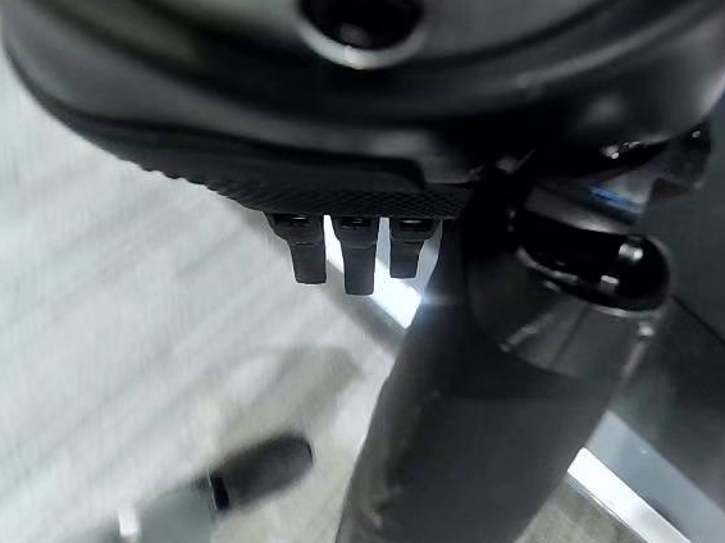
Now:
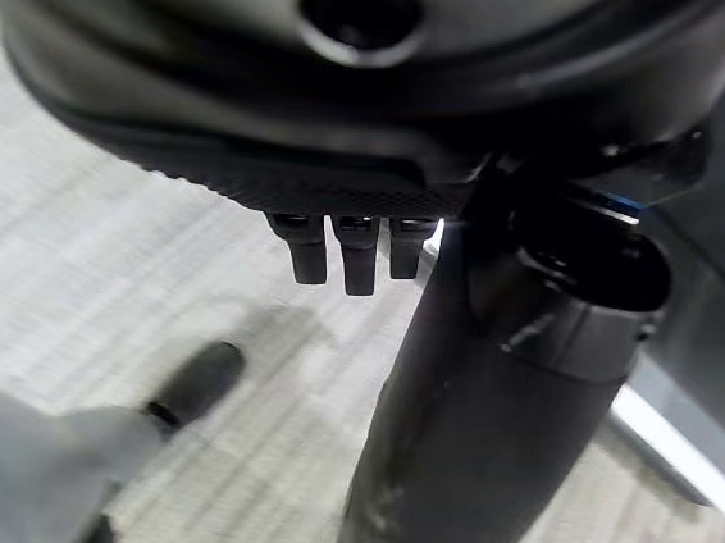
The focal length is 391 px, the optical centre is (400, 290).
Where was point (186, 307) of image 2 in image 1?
[59, 329]
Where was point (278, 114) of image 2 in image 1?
on the gripper
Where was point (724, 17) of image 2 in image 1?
on the gripper
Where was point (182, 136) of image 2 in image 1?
on the gripper
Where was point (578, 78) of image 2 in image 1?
on the gripper
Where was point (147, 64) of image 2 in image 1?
on the gripper
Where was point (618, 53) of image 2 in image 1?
on the gripper
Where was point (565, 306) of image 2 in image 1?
on the gripper
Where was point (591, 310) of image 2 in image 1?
on the gripper
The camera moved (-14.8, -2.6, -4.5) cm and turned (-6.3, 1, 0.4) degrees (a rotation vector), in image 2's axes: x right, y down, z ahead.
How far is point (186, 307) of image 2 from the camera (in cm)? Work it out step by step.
Same point in image 1: (59, 329)
Lens distortion: small
Corrected for the turn = (59, 329) rotated by (6.3, -1, -0.4) degrees = (49, 289)
Disparity in x = 49 - 186 = -137 px
Pixels from centre = 49 - 400 = -351 px
Depth = (focal length × move right - pixels from centre × move ahead) / disparity = (391 × (-14.8) - (-351) × (-4.5)) / (-137) = (-5786.8 - 1579.5) / (-137) = -7366.3 / (-137) = 53.8 cm
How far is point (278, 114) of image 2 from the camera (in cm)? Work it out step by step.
Same point in image 1: it moves with the camera, so can't triangulate
Estimated depth ≈ 5.3 cm
